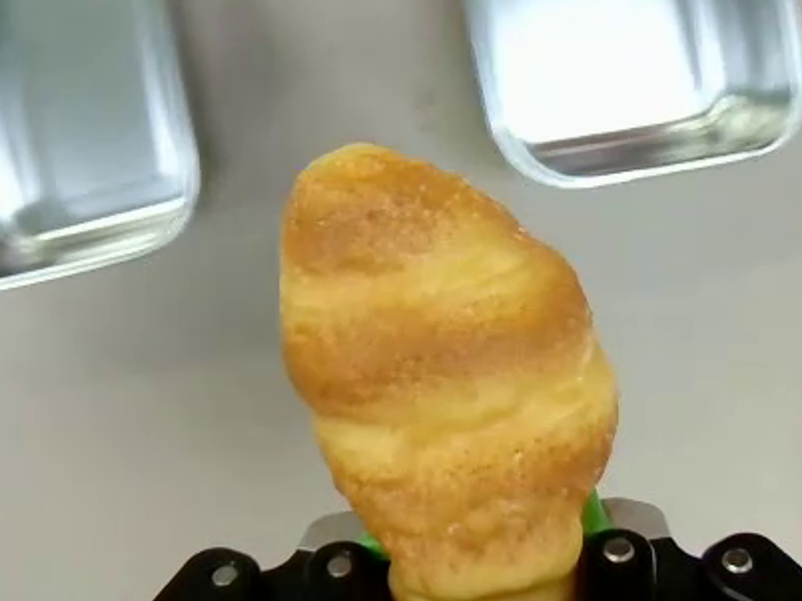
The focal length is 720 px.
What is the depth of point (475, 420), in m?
0.098
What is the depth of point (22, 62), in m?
0.284
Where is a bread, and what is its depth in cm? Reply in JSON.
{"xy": [449, 370], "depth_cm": 9.7}
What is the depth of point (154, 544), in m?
0.339
